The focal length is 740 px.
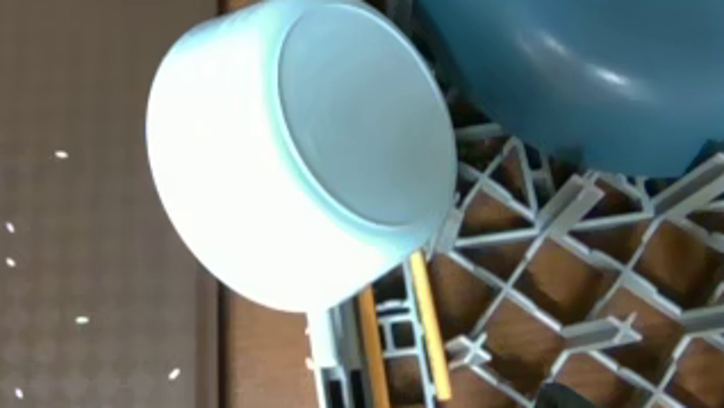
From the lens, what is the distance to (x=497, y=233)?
367mm

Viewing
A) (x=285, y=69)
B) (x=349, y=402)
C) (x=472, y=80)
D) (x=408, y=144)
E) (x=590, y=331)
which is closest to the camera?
(x=285, y=69)

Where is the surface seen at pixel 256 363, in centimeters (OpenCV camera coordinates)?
(-5.4, 8.0, 37.1)

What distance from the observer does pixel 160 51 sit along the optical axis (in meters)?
0.41

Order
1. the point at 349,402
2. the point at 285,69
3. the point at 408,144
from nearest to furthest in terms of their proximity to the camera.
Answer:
the point at 285,69 < the point at 408,144 < the point at 349,402

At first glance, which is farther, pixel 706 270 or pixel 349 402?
pixel 706 270

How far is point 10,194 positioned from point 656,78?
32.5 cm

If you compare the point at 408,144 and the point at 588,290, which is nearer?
the point at 408,144

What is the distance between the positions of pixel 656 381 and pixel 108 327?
0.26m

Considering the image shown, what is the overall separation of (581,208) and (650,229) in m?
0.03

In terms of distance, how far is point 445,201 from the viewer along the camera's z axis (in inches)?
10.57

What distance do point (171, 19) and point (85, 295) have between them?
16.4 cm

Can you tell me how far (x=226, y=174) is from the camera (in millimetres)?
229

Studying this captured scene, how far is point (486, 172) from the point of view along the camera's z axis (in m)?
0.37

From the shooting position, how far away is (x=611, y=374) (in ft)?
1.18

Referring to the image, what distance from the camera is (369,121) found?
0.824 ft

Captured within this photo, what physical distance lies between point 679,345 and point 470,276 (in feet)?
0.31

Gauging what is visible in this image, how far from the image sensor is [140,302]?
37.7cm

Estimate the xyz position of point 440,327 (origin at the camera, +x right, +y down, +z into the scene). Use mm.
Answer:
(36, 59, 367)

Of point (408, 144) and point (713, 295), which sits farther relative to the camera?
point (713, 295)

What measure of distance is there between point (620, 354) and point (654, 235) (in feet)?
0.19

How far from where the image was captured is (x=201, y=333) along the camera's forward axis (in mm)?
371

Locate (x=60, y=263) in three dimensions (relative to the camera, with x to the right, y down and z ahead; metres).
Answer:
(-0.163, 0.032, 0.383)
